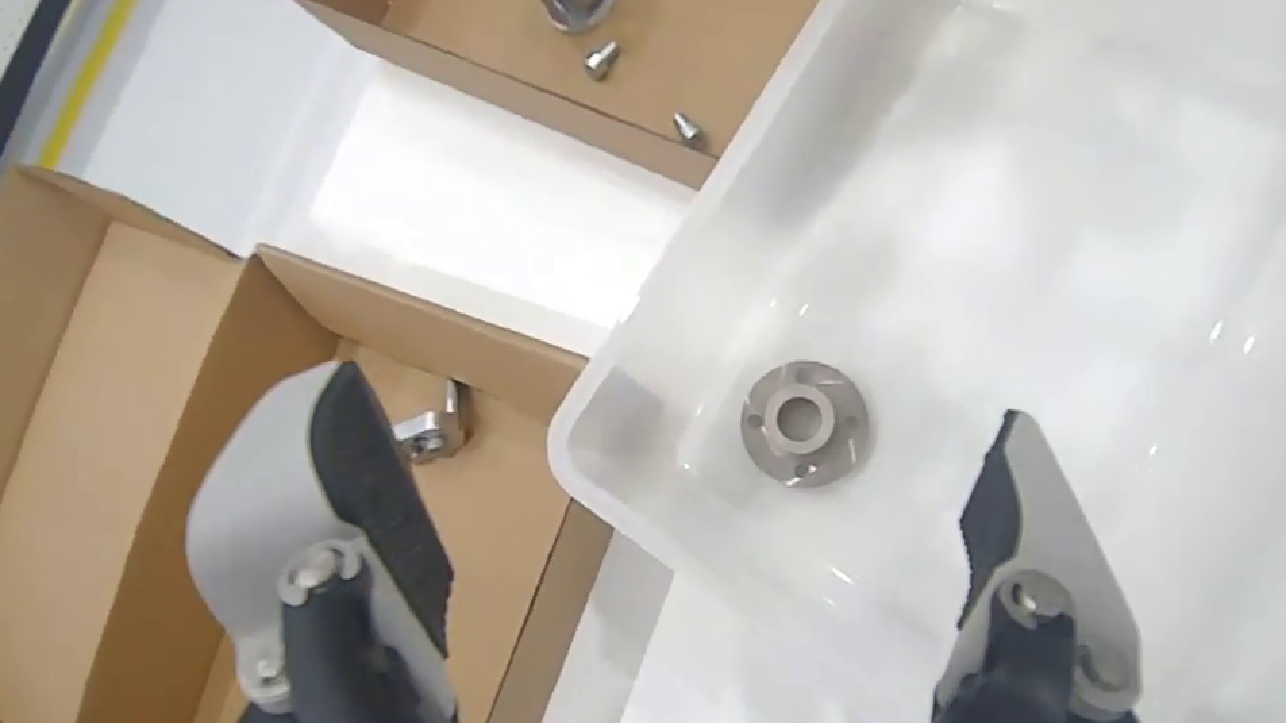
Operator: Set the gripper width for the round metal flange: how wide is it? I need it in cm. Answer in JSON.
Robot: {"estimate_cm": 5.4}
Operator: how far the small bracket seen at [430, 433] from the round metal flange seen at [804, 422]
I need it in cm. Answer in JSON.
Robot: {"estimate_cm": 18.2}
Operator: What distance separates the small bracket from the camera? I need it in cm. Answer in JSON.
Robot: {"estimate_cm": 32.2}
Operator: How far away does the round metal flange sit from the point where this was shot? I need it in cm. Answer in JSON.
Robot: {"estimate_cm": 27.0}
